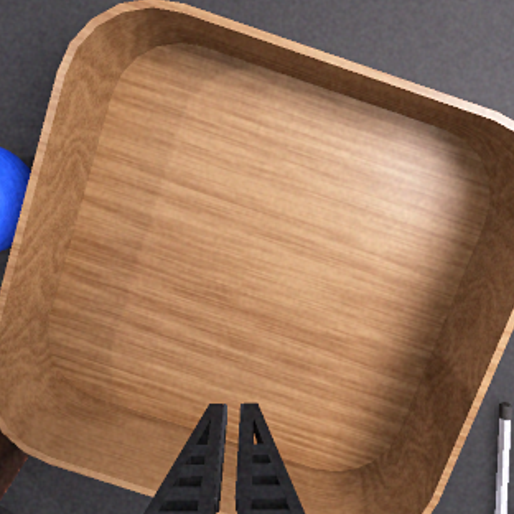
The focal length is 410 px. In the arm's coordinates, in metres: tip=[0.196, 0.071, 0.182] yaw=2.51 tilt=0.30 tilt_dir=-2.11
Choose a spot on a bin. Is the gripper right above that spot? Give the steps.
Bin: at (262, 264)
Spot straight below the gripper: (255, 279)
Offset right in the image ≈ 0.005 m
Offset up in the image ≈ 0.011 m
Image right, in the arm's axes = (cos(yaw), sin(yaw)) = (cos(2.51), sin(2.51)) = (-0.807, 0.590)
Image up, in the arm's axes = (-sin(yaw), cos(yaw)) = (-0.590, -0.807)
Move = offset right · image right + offset up · image up = 0.005 · (-0.807, 0.590) + 0.011 · (-0.590, -0.807) = (-0.011, -0.006) m
New position = tip + move = (0.196, 0.071) + (-0.011, -0.006) = (0.185, 0.065) m
Length of the move = √((-0.011)² + (-0.006)²) = 0.013 m
Lined up (within 0.02 m)? 0.013 < 0.02, so yes
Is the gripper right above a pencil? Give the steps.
Pencil: at (503, 463)
Spot straight below the gripper: (255, 279)
Offset right in the image ≈ 0.167 m
Offset up in the image ≈ -0.128 m
Image right, in the arm's axes = (cos(yaw), sin(yaw)) = (cos(2.51), sin(2.51)) = (-0.807, 0.590)
Image up, in the arm's axes = (-sin(yaw), cos(yaw)) = (-0.590, -0.807)
Move = offset right · image right + offset up · image up = 0.167 · (-0.807, 0.590) + (-0.128) · (-0.590, -0.807) = (-0.059, 0.202) m
New position = tip + move = (0.196, 0.071) + (-0.059, 0.202) = (0.137, 0.273) m
Length of the move = √((-0.059)² + 0.202²) = 0.210 m
Lined up (within 0.02 m)? 0.210 ≥ 0.02, so no
